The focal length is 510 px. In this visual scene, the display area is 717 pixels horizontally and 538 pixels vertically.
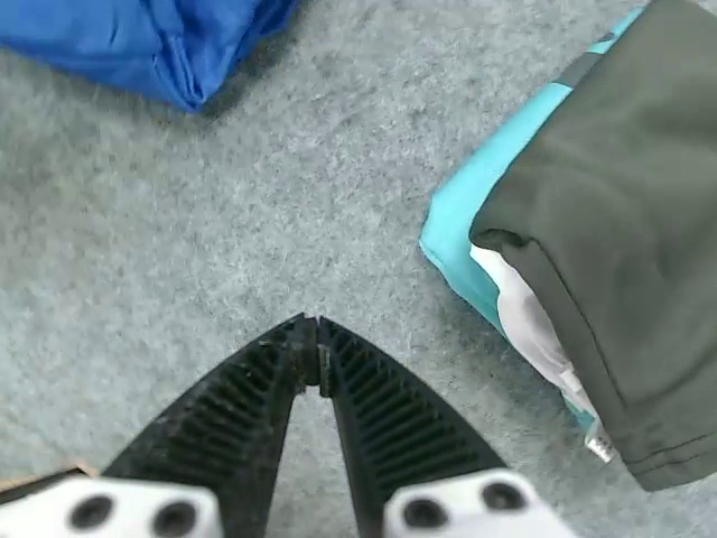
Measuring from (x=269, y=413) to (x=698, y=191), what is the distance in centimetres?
17.3

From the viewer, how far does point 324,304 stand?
0.239 m

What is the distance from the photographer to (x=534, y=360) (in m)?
0.226

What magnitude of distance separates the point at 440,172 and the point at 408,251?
0.132 feet

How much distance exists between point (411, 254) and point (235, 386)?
150 mm

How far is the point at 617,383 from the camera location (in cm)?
20.1

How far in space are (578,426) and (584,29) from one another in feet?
0.664

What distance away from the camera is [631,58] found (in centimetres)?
20.3

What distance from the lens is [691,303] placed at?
0.651ft

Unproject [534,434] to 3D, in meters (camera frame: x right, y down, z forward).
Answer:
(0.098, 0.092, 0.273)

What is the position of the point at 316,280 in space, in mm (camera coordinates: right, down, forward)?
(-17, 9, 237)

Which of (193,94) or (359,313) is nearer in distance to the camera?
(193,94)

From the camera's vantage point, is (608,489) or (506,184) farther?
(608,489)

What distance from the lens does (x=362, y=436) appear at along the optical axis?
94 mm

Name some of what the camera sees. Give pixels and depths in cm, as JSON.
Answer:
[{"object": "dark green shirt", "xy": [629, 223], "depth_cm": 17.6}, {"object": "teal shirt", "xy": [482, 214], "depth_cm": 18.1}, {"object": "white shirt", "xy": [521, 309], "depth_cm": 20.6}]

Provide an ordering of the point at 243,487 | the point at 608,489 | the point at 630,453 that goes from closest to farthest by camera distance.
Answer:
the point at 243,487, the point at 630,453, the point at 608,489

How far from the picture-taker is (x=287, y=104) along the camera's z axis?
0.724 ft

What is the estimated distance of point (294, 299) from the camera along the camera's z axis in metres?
0.236
